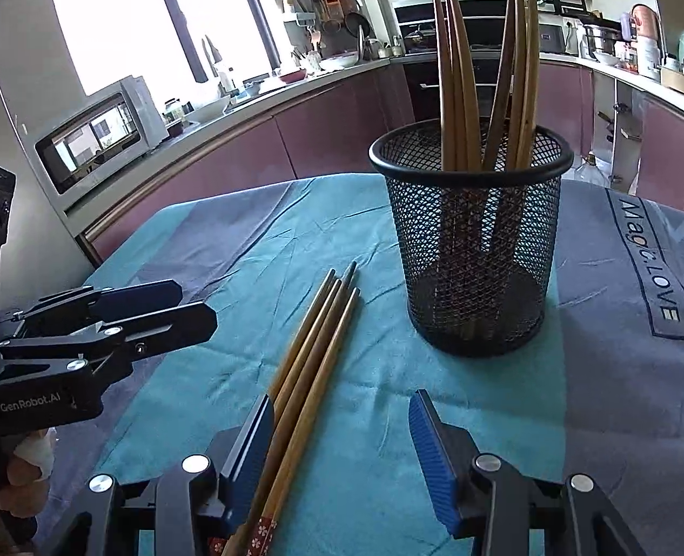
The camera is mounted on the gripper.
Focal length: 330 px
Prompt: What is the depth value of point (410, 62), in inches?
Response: About 72.2 in from the camera.

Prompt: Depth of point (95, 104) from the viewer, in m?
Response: Estimated at 0.594 m.

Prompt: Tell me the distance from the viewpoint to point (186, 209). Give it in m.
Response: 0.432 m or so.

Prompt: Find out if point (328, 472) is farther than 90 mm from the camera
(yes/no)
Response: yes

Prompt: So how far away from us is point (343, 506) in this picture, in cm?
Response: It's roughly 11.0 cm from the lens.

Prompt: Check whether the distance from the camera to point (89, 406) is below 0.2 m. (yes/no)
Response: yes

